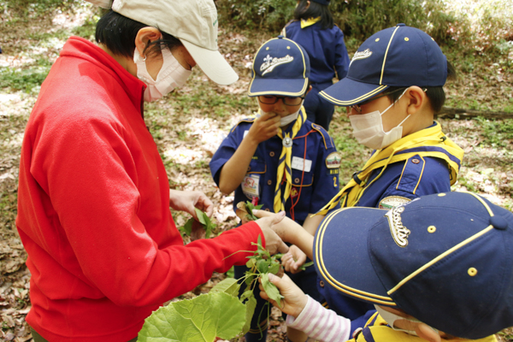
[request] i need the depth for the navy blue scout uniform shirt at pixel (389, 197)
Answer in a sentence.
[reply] The navy blue scout uniform shirt at pixel (389, 197) appears at a camera distance of 689 millimeters.
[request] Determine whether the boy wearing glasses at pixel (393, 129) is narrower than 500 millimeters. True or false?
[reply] true
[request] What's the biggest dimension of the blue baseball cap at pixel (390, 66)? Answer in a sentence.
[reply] Lengthwise, the blue baseball cap at pixel (390, 66) comes in at around 232 millimeters.
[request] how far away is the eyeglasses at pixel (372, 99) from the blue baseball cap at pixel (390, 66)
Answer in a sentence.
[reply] The eyeglasses at pixel (372, 99) lies at a distance from the blue baseball cap at pixel (390, 66) of about 69 millimeters.
